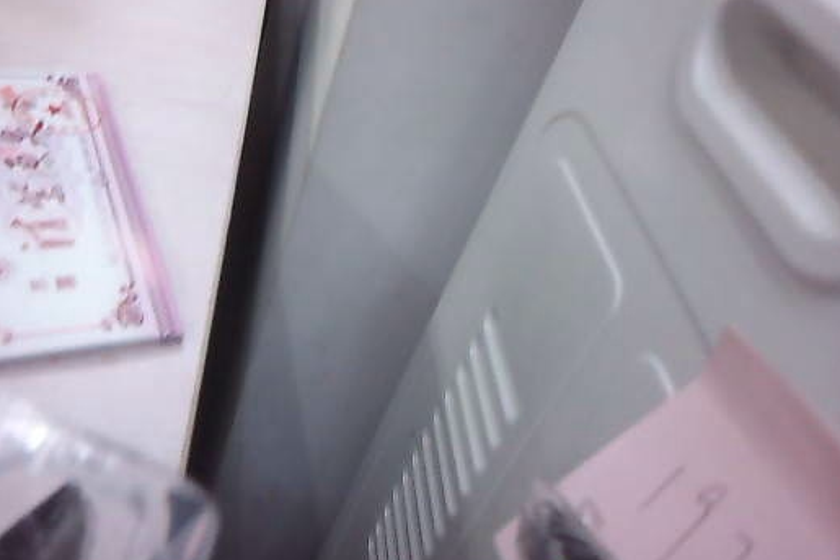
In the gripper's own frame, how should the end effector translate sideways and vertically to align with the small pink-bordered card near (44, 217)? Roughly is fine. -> 9cm to the left; 3cm down.
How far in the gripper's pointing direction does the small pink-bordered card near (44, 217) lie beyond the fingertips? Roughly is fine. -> 13cm.
